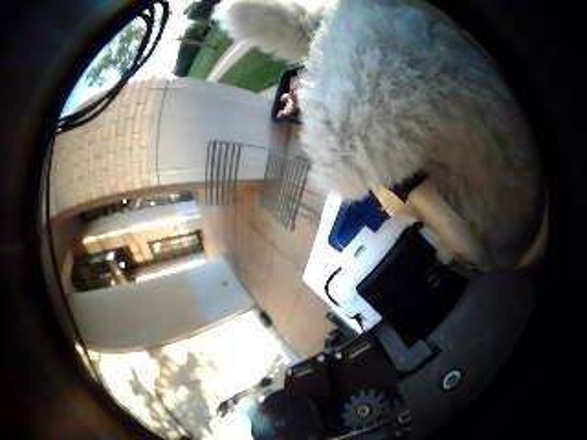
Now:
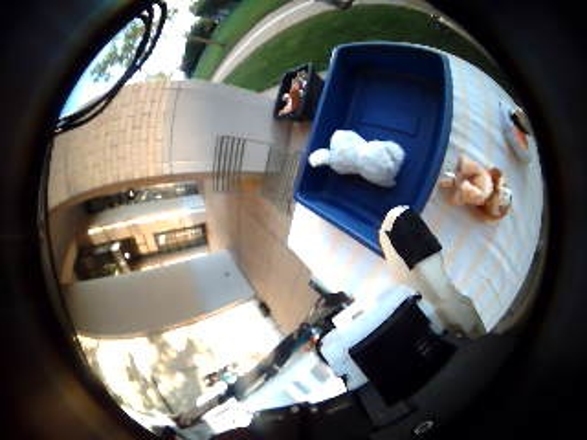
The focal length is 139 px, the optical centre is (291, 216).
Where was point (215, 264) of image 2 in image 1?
[212, 274]
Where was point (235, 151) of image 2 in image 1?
[230, 157]
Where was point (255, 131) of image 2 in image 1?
[252, 134]
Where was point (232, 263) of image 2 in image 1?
[229, 272]
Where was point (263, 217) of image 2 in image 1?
[261, 226]
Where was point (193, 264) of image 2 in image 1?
[190, 274]
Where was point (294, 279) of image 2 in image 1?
[296, 290]
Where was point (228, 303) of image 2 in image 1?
[227, 314]
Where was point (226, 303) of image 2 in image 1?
[226, 314]
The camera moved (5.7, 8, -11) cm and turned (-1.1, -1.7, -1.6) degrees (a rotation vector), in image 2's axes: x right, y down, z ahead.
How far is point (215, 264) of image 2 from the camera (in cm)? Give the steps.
Match in image 1: (212, 274)
Lens distortion: too large to triangulate
Depth by eye: about 359.5 cm
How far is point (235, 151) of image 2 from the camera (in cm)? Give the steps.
Match in image 1: (230, 157)
Lens distortion: too large to triangulate
Depth by eye: about 111.6 cm
